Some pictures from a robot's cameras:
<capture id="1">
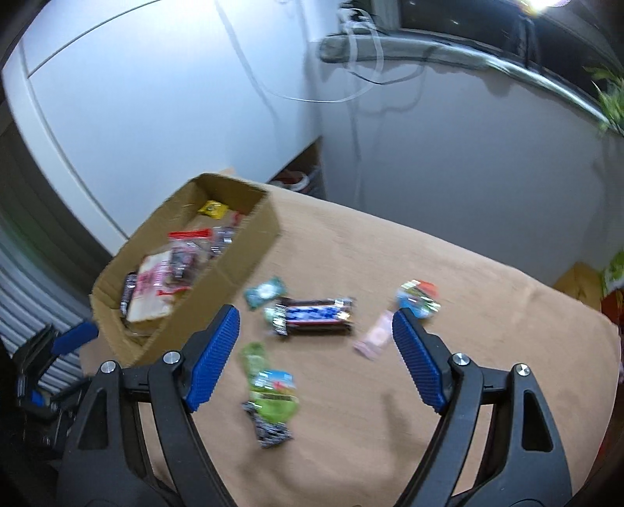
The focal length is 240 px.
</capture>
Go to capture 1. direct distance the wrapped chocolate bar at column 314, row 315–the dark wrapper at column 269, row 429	11.7 cm.
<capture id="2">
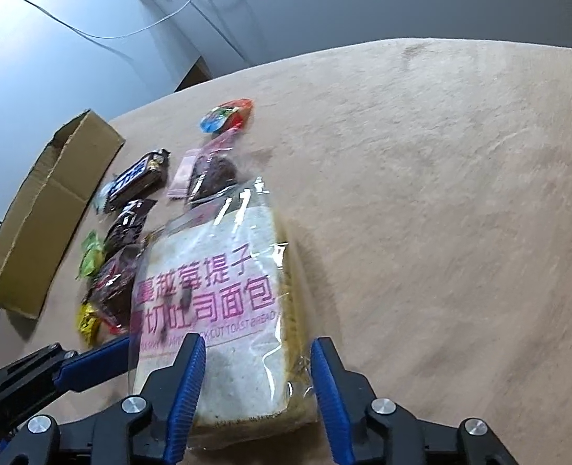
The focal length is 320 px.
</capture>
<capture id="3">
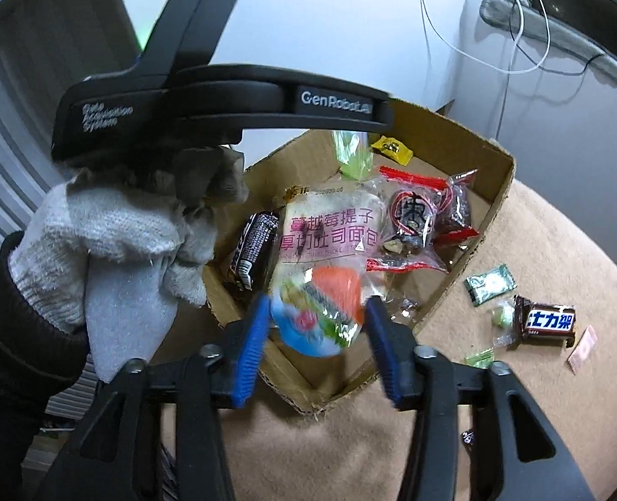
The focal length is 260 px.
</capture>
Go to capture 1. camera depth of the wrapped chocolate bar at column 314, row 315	21.9 cm.
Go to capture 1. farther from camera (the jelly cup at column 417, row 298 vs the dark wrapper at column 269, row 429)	The jelly cup.
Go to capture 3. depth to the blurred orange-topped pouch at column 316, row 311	11.1 cm.
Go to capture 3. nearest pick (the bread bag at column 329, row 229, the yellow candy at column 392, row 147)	The bread bag.
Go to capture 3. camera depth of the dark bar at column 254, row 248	19.9 cm.
